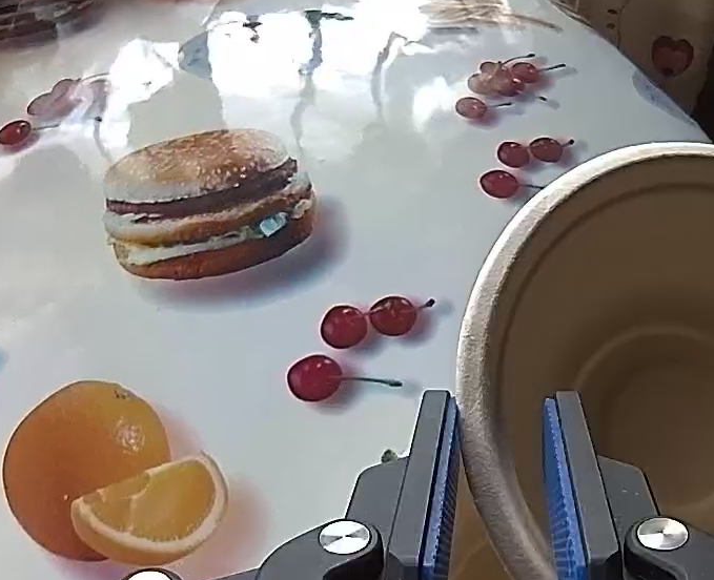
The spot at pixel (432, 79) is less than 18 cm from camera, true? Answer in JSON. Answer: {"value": false}
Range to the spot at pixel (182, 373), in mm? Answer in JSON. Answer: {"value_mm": 233}
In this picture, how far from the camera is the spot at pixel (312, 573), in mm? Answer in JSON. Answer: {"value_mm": 78}
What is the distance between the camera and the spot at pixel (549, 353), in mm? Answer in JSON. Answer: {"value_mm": 153}
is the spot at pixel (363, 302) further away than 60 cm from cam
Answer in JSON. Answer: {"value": false}
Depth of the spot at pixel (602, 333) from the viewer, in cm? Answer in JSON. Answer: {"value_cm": 16.2}
